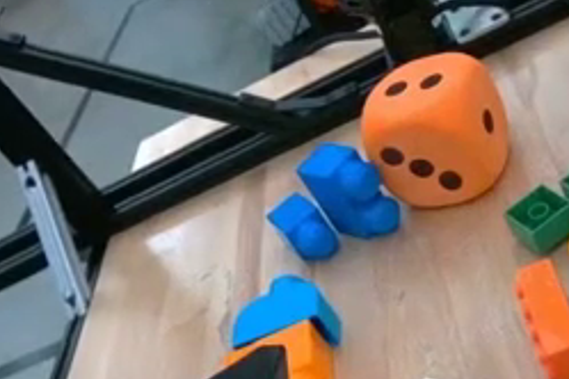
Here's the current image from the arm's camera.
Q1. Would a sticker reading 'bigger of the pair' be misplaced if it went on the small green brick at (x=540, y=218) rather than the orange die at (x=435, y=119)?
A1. yes

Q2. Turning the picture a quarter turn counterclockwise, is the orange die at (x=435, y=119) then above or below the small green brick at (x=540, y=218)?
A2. below

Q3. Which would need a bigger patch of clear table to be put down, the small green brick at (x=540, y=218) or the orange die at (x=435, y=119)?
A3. the orange die

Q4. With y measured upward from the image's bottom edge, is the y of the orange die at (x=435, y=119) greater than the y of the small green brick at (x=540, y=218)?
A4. yes

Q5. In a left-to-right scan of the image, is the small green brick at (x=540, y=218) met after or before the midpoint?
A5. after

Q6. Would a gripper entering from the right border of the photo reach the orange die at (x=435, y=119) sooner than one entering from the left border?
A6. yes

